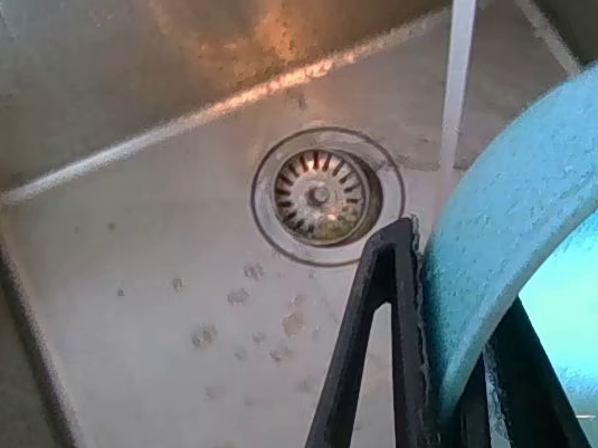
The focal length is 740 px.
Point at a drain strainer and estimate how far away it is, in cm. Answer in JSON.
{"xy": [330, 178], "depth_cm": 57.5}
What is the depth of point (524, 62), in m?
0.61
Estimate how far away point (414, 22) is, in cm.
61.6
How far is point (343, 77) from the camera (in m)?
0.61
